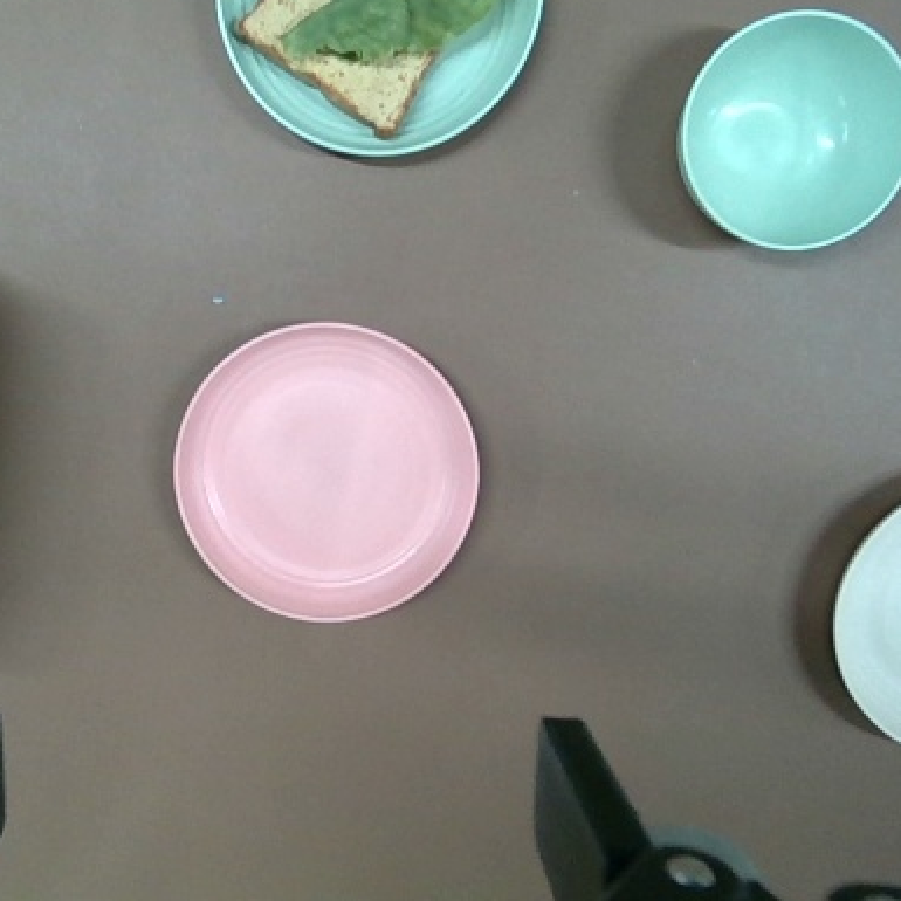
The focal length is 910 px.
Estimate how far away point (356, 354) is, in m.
0.598
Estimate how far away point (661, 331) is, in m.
0.593
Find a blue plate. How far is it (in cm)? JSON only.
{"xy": [473, 73], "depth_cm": 56.3}
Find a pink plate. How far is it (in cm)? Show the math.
Position in the image: (328, 448)
Edge pixels: (176, 472), (478, 472)
Size in the image = 478 − 176 = 302 px
True size ≈ 20.0 cm
Distance = focal length × true size / size in the image = 910 × 20.0 / 302 = 60.3 cm
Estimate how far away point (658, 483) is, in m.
0.607
